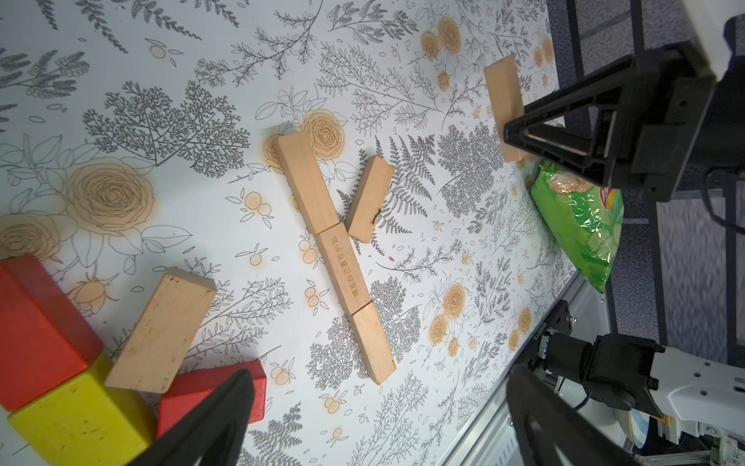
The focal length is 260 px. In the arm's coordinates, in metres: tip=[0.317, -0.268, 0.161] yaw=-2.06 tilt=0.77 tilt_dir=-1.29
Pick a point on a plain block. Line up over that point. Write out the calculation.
Plain block: at (160, 330)
Going straight down, the gripper lands at: (276, 304)
Error right in the image: about -0.069 m
Error up in the image: about 0.000 m
Image right, in the arm's axes = (cos(yaw), sin(yaw)) = (cos(-2.06), sin(-2.06)) = (-0.470, -0.883)
Image up, in the arm's axes = (-sin(yaw), cos(yaw)) = (0.883, -0.470)
Move = error right * image right + error up * image up = -0.069 * (-0.470, -0.883) + 0.000 * (0.883, -0.470) = (0.032, 0.061) m
Target = tip + move = (0.317, -0.268) + (0.032, 0.061) = (0.349, -0.207) m
Length of the move = sqrt(0.032^2 + 0.061^2) = 0.069 m
Lined up before the move (within 0.02 m)? 0.069 >= 0.02, so no
